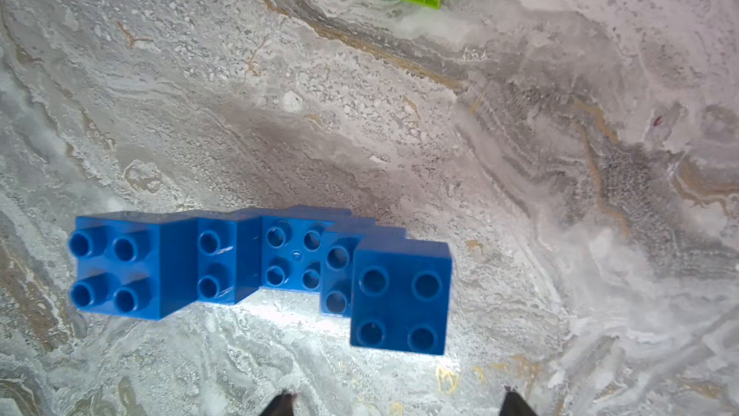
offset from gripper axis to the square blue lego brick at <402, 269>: right 0 inches and up 1 inch
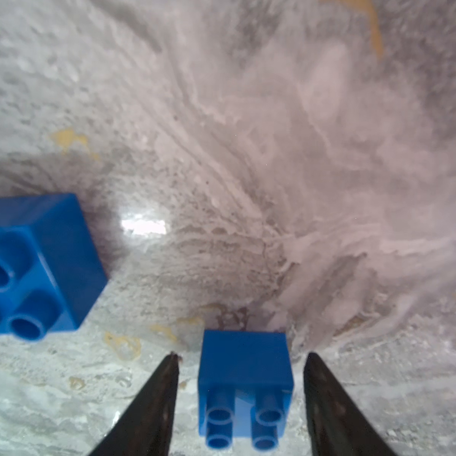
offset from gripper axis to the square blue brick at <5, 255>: left 2 inches and up 2 inches
